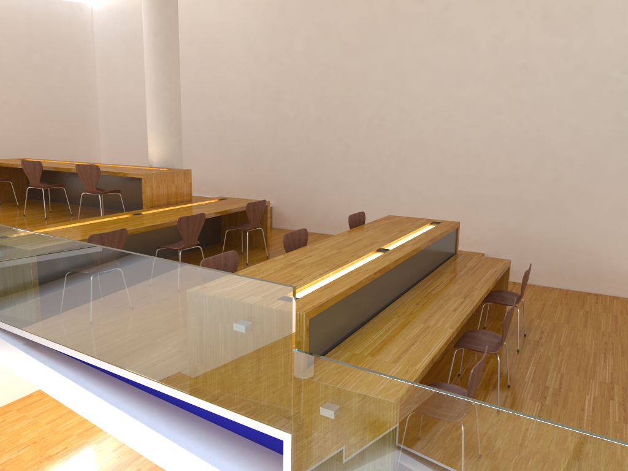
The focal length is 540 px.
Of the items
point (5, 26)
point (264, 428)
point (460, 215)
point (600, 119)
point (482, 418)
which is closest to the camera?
point (482, 418)

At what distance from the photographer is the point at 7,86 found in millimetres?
8171

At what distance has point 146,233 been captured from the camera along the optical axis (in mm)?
5952

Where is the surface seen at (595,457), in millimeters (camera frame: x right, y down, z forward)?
(1014, 799, 1961)

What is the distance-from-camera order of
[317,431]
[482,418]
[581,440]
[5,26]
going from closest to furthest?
[581,440] → [482,418] → [317,431] → [5,26]

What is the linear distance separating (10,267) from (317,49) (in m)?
4.97

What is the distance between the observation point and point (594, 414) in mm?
3591

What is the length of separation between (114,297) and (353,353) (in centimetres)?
152

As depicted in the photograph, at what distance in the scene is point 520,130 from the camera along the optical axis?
6.37 metres

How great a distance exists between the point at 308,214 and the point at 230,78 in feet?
7.82

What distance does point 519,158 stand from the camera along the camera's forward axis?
6.43m

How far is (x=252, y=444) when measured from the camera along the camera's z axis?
3.25 m

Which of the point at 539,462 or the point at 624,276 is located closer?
the point at 539,462

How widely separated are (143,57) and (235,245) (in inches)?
159

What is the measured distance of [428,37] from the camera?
670 cm

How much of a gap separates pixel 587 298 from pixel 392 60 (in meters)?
3.71

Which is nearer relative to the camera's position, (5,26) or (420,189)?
(420,189)

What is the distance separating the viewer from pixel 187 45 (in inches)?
333

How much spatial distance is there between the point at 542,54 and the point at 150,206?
186 inches

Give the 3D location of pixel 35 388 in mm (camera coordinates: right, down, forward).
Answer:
(-4687, 2573, 9146)

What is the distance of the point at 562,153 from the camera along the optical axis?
6.20m

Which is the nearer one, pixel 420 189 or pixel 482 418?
pixel 482 418

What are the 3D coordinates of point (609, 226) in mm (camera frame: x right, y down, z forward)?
(3312, -100, 6099)
